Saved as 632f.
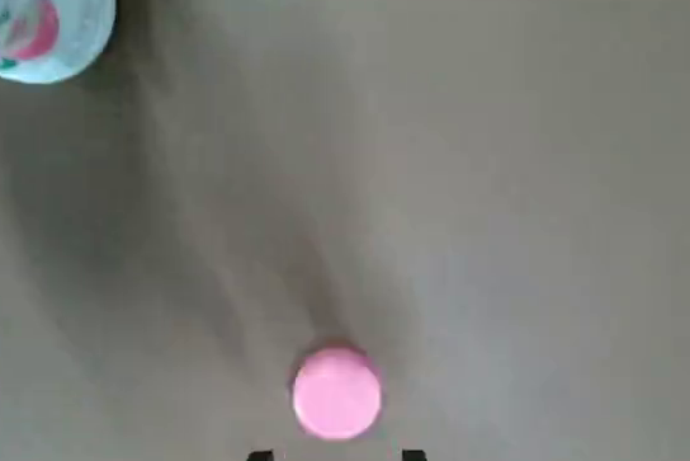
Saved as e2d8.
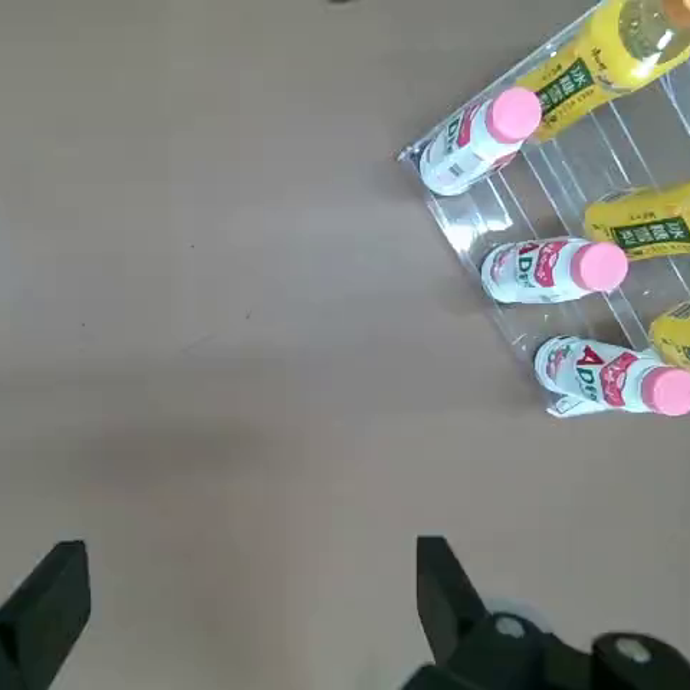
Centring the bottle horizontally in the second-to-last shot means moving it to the right.
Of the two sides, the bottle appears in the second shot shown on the right.
